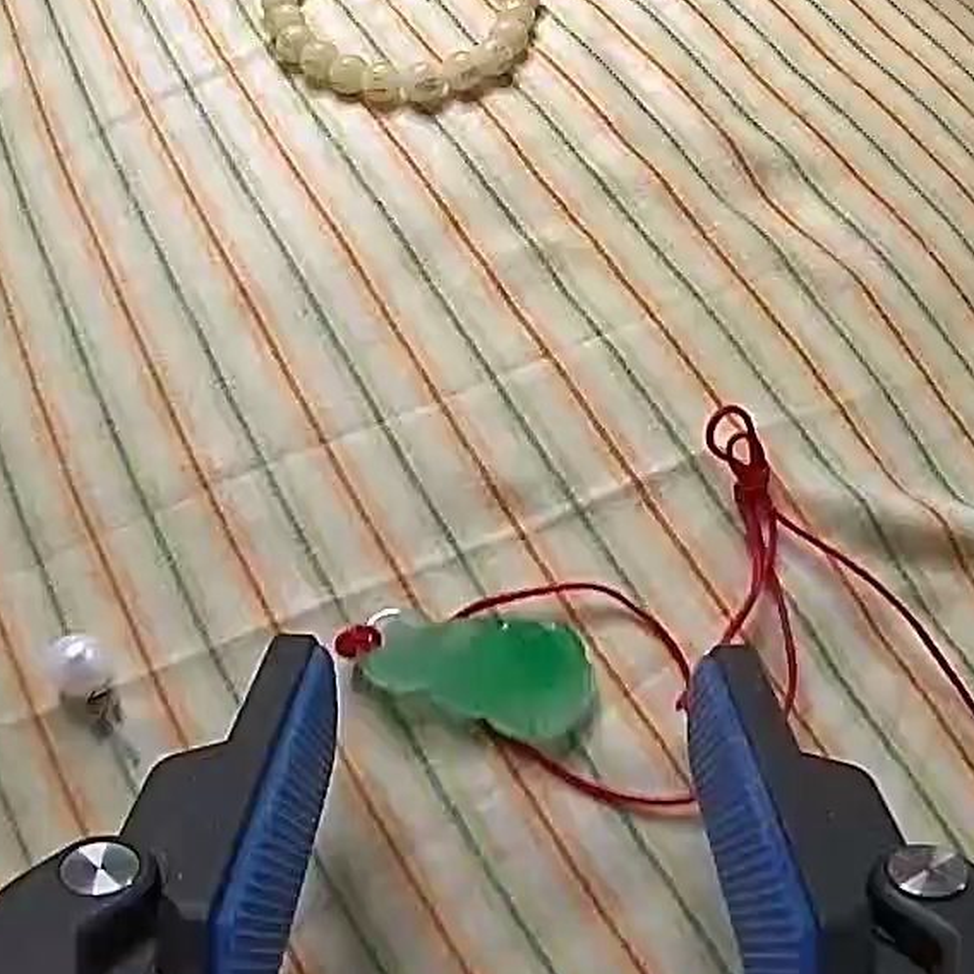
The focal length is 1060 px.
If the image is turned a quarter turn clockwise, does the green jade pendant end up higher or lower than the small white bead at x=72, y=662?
lower
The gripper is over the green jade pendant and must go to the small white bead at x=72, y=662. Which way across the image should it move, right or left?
left
